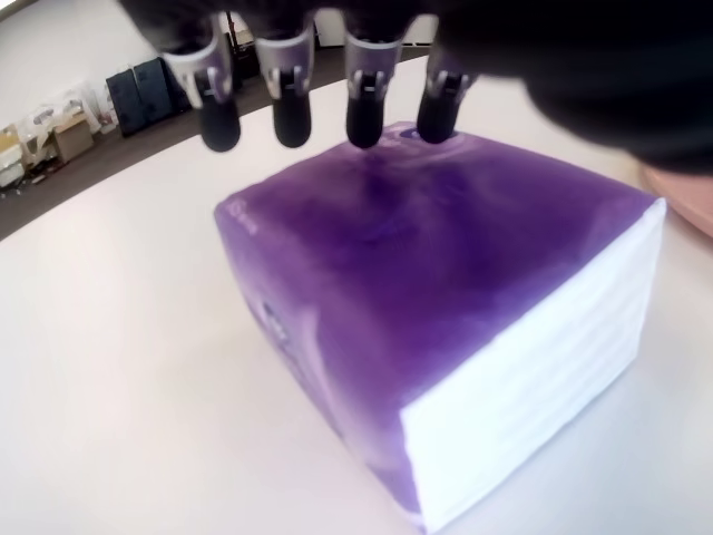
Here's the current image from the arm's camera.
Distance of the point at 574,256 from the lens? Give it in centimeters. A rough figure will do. 9
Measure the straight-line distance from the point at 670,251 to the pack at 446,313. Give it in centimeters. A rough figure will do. 16
